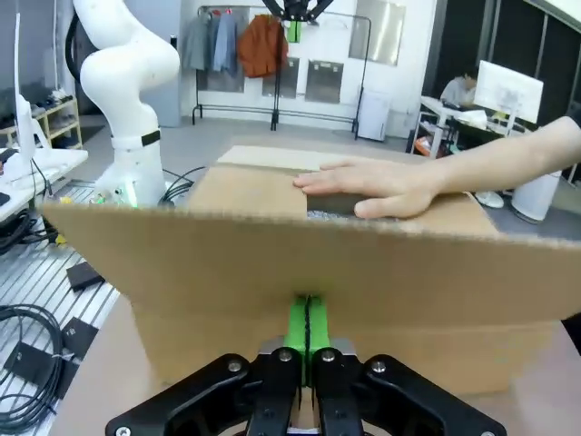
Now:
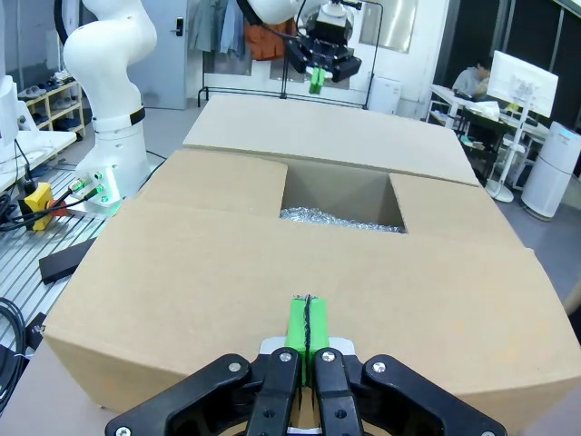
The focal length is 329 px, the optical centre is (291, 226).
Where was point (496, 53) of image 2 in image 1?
[481, 63]
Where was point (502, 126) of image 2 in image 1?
[490, 134]
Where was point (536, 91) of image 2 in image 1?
[522, 98]
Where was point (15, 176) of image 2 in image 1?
[33, 192]
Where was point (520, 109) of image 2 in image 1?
[507, 116]
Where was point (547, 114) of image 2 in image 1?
[534, 120]
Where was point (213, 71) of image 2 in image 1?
[207, 88]
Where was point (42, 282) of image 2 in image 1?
[71, 289]
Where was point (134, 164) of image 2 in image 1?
[153, 181]
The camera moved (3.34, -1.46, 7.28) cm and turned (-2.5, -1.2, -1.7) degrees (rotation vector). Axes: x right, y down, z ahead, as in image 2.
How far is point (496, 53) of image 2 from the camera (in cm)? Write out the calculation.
Match in image 1: (481, 63)
Lens distortion: too large to triangulate
Estimated depth ≈ 212.8 cm
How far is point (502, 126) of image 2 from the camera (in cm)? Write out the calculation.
Match in image 1: (490, 134)
Lens distortion: too large to triangulate
Estimated depth ≈ 226.3 cm
